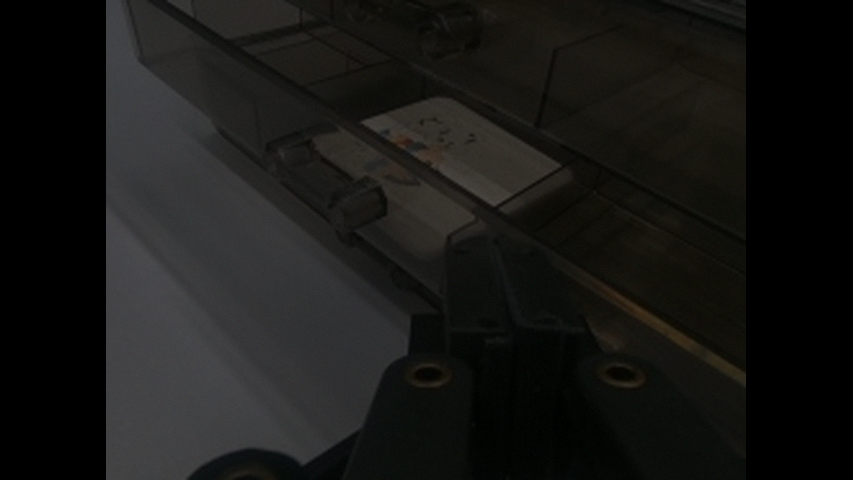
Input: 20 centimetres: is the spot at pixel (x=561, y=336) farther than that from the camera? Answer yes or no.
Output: no
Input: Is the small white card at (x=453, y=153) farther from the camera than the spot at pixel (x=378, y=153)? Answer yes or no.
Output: yes
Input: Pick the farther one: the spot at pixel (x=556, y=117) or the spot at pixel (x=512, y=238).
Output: the spot at pixel (x=556, y=117)
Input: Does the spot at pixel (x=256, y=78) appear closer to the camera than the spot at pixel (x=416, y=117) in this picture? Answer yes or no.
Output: yes
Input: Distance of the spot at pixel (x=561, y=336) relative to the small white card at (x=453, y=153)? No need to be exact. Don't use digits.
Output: nine centimetres
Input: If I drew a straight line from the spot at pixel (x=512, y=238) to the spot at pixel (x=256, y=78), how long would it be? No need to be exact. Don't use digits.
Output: seven centimetres
